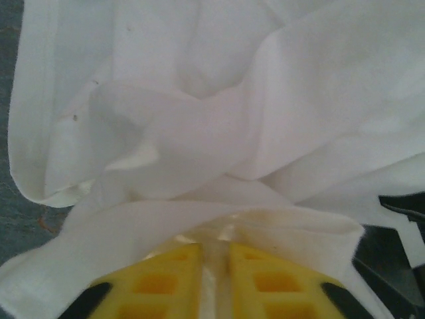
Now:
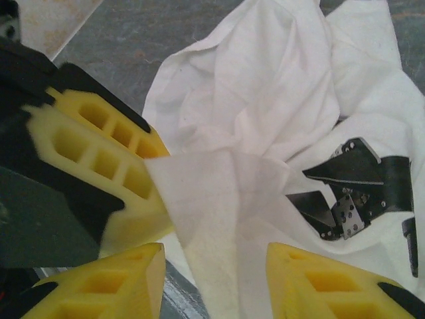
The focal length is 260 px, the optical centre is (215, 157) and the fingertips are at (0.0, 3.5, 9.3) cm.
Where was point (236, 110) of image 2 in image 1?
[252, 34]
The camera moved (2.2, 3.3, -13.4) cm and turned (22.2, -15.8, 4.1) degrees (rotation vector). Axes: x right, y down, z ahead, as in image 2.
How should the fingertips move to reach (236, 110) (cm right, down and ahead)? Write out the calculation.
Match in image 1: (252, 34)
Lens distortion: small
With the camera's turn undone = (252, 34) rotated by (-22.2, 15.8, -4.1) degrees = (318, 134)
Disparity in x = 318 − 236 = 82 px
Pixels from centre = 318 − 215 = 103 px
Depth = (focal length × move right − pixels from centre × move ahead) / disparity = (260 × 2.2 − 103 × (-13.4)) / 82 = (572 − (-1380.2)) / 82 = 1952.2 / 82 = 23.8 cm
Right of the camera = (x − centre x) × depth / focal length = (236 − 215) × 23.8 / 260 = 1.9 cm
Down from the camera = (y − centre y) × depth / focal length = (110 − 157) × 23.8 / 260 = -4.3 cm
From the fingertips = (right, down, depth) − fingertips = (1.9, -4.3, 23.8) − (0.0, 3.5, 9.3) = (1.9, -7.8, 14.5) cm
Between the fingers? no
